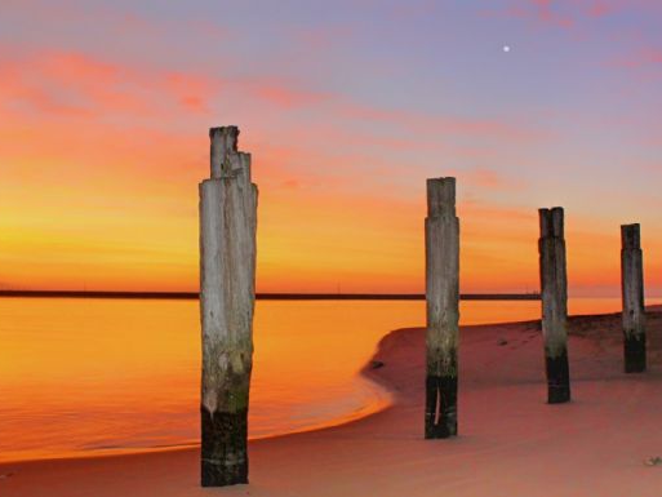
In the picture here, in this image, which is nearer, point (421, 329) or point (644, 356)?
point (644, 356)

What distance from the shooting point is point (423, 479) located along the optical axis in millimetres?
8562

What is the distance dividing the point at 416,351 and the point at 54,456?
64.3ft

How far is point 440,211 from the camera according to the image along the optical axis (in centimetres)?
1109

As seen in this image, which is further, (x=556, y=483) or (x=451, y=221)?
(x=451, y=221)

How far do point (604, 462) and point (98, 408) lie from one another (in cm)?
1376

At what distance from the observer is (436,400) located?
452 inches

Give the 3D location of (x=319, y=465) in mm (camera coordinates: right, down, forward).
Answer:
(-148, 2746, 10030)

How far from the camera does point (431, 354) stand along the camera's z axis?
11.4 meters

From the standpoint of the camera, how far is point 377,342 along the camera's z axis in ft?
138

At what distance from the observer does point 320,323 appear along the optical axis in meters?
72.0

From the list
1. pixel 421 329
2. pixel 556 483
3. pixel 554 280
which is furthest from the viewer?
pixel 421 329

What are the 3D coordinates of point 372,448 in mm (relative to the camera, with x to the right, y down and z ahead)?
(581, 2816, 11158)

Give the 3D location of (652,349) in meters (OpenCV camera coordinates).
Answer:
(8.83, 2.77, 21.91)

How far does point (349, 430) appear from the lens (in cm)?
1422

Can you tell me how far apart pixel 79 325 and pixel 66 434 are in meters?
50.9

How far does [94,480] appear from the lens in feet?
31.8

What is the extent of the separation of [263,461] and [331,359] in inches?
885

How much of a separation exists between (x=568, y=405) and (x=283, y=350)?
24.8 meters

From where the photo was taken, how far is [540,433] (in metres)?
11.7

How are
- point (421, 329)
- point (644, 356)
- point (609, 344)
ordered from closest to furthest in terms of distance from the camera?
point (644, 356) < point (609, 344) < point (421, 329)

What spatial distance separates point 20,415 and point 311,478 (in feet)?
38.9

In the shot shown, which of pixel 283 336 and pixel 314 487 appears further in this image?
pixel 283 336
